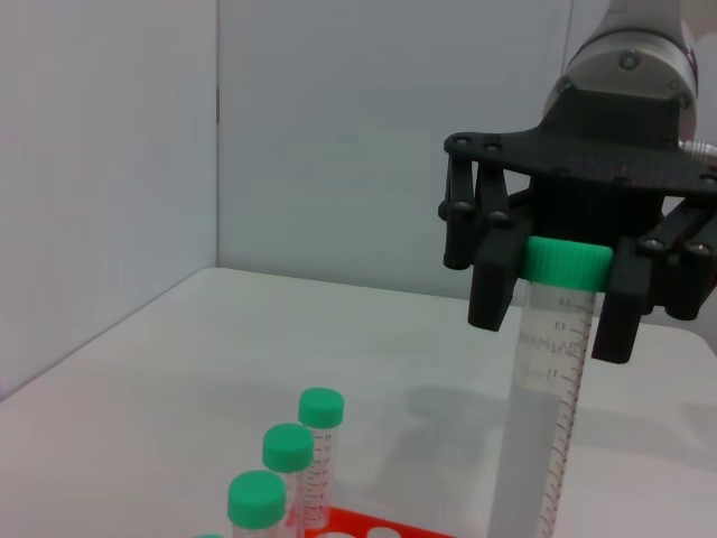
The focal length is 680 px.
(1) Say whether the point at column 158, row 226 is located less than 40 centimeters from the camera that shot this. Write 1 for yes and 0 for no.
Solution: 0
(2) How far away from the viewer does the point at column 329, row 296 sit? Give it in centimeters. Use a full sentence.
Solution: The estimated depth of the point at column 329, row 296 from the camera is 78.5 centimeters.
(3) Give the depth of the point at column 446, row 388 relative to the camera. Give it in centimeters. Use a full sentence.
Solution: Along the camera's viewing axis, the point at column 446, row 388 is 59.2 centimeters out.
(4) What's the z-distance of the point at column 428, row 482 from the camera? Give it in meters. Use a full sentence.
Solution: The point at column 428, row 482 appears at a camera distance of 0.460 meters.
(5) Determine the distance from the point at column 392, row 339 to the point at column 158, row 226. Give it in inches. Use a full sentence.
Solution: Measured in 3D, the distance from the point at column 392, row 339 to the point at column 158, row 226 is 10.5 inches.
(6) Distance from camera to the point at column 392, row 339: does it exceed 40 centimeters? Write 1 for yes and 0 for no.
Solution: 1
